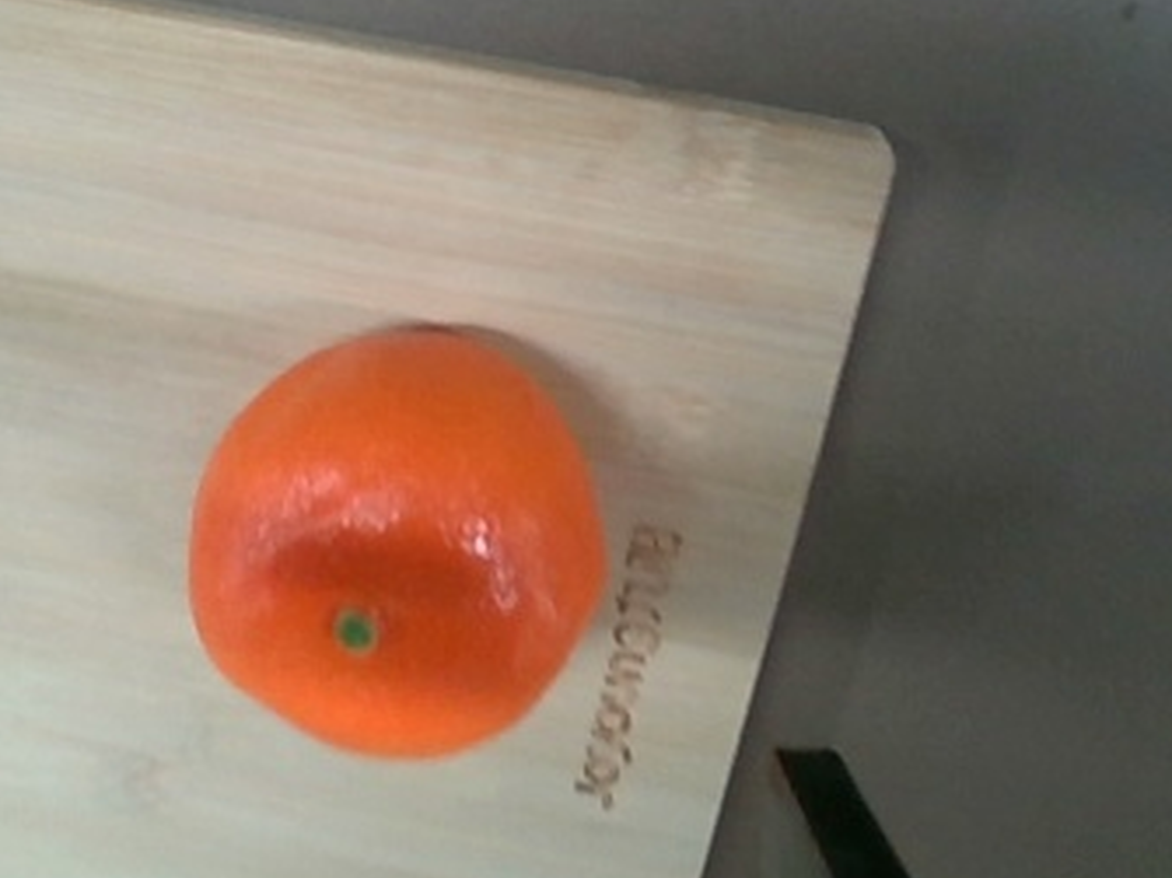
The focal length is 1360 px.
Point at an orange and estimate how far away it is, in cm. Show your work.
Position in the image: (393, 543)
Edge pixels: (278, 716), (521, 369)
Span in pixels = sqrt((521 - 278)^2 + (716 - 369)^2) = 424 px
Actual span: about 7.5 cm
Distance = focal length * actual span / span in pixels = 1360 * 7.5 / 424 = 24.1 cm
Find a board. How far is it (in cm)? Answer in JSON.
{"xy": [22, 299], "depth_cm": 27.5}
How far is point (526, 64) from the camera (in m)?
0.26
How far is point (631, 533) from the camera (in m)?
0.28
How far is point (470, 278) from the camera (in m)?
0.26
